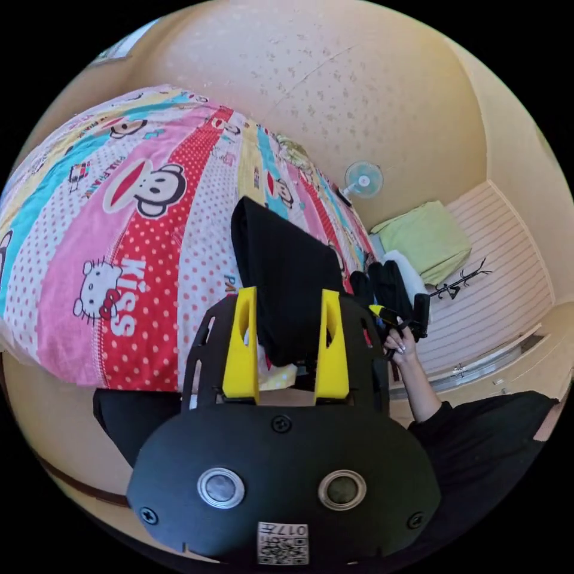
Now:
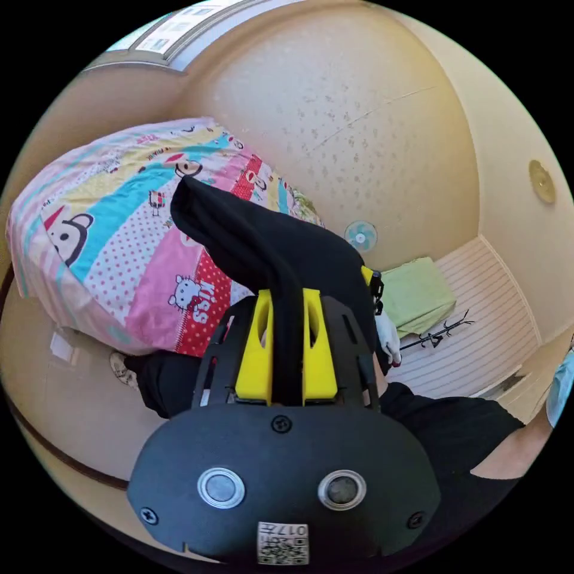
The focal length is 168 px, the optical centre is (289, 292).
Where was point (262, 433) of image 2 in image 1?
on the gripper
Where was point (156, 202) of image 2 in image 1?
[77, 175]
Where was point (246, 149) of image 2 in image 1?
[211, 102]
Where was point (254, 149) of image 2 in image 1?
[222, 101]
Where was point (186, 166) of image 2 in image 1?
[124, 126]
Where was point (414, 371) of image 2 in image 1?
[433, 324]
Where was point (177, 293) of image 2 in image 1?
[85, 292]
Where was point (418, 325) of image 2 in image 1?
[434, 275]
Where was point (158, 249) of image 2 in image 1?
[67, 233]
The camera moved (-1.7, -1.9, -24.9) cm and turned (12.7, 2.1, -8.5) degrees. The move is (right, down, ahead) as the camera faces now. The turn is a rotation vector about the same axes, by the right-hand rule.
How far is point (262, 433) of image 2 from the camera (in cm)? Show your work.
Same point in image 1: it moves with the camera, so can't triangulate
Depth ≈ 4.4 cm
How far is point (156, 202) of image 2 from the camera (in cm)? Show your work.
Same point in image 1: (77, 175)
Lens distortion: too large to triangulate
Depth ≈ 40.3 cm
